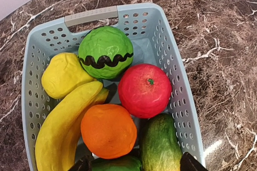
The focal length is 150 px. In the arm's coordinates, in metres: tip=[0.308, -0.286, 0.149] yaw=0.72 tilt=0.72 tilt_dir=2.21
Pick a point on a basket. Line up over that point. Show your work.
Basket: at (181, 87)
Spot straight below the gripper: (132, 147)
Offset right in the picture ≈ 0.062 m
Offset up in the picture ≈ 0.071 m
Picture right, in the arm's axes = (cos(yaw), sin(yaw)) = (cos(0.72), sin(0.72)) = (0.752, 0.659)
Picture up, in the arm's axes = (-sin(yaw), cos(yaw)) = (-0.659, 0.752)
Move = offset right × picture right + offset up × picture up = 0.062 × (0.752, 0.659) + 0.071 × (-0.659, 0.752) = (0.000, 0.094) m
Goal = tip + move = (0.308, -0.286) + (0.000, 0.094) = (0.308, -0.192) m
Length of the move = √(0.000² + 0.094²) = 0.094 m
Lined up before moving (within 0.02 m)? 0.094 ≥ 0.02, so no
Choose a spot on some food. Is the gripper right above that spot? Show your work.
Food: at (144, 89)
Spot straight below the gripper: (132, 147)
Offset right in the picture ≈ 0.014 m
Offset up in the picture ≈ 0.069 m
Picture right, in the arm's axes = (cos(yaw), sin(yaw)) = (cos(0.72), sin(0.72)) = (0.752, 0.659)
Picture up, in the arm's axes = (-sin(yaw), cos(yaw)) = (-0.659, 0.752)
Move = offset right × picture right + offset up × picture up = 0.014 × (0.752, 0.659) + 0.069 × (-0.659, 0.752) = (-0.035, 0.061) m
Goal = tip + move = (0.308, -0.286) + (-0.035, 0.061) = (0.273, -0.225) m
Length of the move = √((-0.035)² + 0.061²) = 0.070 m
Lined up (within 0.02 m)? 0.070 ≥ 0.02, so no
